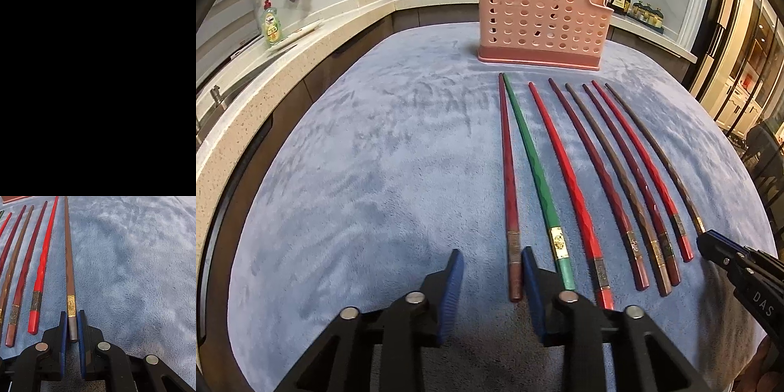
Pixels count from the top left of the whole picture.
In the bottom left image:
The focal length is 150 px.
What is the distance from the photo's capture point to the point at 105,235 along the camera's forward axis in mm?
170

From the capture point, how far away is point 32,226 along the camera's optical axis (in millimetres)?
196

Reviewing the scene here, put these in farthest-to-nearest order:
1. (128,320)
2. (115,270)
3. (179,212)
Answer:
(179,212)
(115,270)
(128,320)

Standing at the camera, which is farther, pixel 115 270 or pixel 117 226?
pixel 117 226

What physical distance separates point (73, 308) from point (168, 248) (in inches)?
4.68

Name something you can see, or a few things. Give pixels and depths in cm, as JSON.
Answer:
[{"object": "cloth", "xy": [160, 259], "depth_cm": 14.7}]

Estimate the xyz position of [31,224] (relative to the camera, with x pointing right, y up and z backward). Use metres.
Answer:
(-0.096, 0.103, -0.198)

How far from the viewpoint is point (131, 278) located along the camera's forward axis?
13.9 cm

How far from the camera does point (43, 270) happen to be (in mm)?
148

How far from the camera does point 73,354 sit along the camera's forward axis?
0.366 ft

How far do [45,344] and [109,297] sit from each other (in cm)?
7.0

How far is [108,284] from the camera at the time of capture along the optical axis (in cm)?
13.9

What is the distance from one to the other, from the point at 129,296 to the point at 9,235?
193mm

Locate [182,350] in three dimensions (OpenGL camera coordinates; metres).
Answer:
(0.069, -0.045, -0.105)

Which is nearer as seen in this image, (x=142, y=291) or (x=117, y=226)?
(x=142, y=291)

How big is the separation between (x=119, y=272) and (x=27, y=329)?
0.098 m

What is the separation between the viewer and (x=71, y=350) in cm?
11.3

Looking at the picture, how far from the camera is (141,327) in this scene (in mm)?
118
